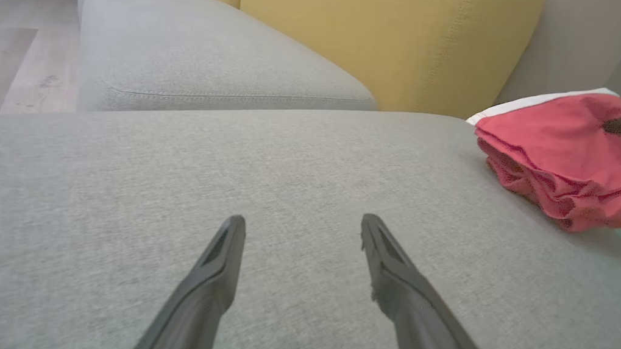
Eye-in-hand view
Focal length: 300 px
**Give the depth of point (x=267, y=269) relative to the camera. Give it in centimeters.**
~14.4 cm

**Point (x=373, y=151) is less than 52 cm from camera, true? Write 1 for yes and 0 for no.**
1

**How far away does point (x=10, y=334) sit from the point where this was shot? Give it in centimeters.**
~9.4 cm

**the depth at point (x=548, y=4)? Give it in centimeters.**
~69.3 cm

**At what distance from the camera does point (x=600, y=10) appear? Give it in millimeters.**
~614 mm

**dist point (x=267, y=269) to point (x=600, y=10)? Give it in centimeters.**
~86.3 cm

